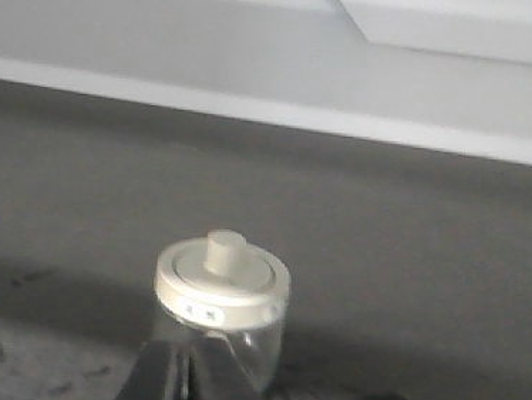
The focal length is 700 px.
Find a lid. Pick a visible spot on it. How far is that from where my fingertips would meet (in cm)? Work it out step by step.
Where the fingertips would meet: pixel (191, 391), depth ≈ 12.0 cm
Lid: pixel (221, 282), depth ≈ 40.7 cm
Ahead = object depth - fingertip depth = 40.7 - 12.0 = 28.7 cm
Right of the fingertips ≈ 1.7 cm
Down from the fingertips ≈ 0.8 cm
Straight-line distance = sqrt(ahead^2 + right^2 + down^2) = sqrt(28.7^2 + 1.7^2 + 0.8^2) = 28.8 cm
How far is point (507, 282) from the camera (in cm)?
61.5
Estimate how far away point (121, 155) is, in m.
0.804
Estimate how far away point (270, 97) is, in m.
0.950
